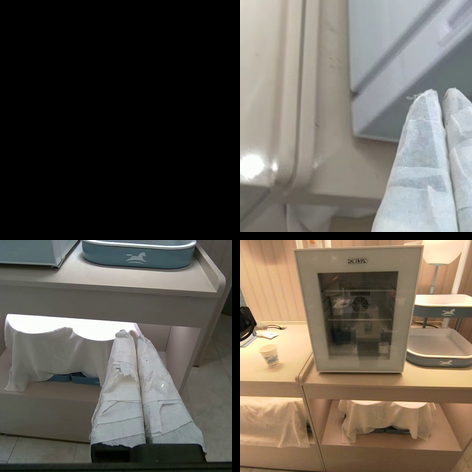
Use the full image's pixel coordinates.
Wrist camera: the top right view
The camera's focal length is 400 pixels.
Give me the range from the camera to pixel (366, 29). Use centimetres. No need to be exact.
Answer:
42 centimetres
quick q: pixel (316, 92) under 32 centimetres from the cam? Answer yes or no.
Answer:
no
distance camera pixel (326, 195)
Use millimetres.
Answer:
402 millimetres
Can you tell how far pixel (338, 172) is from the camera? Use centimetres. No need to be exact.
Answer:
41 centimetres
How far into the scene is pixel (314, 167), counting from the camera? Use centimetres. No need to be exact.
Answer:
40 centimetres
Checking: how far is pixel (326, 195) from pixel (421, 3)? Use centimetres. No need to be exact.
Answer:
20 centimetres
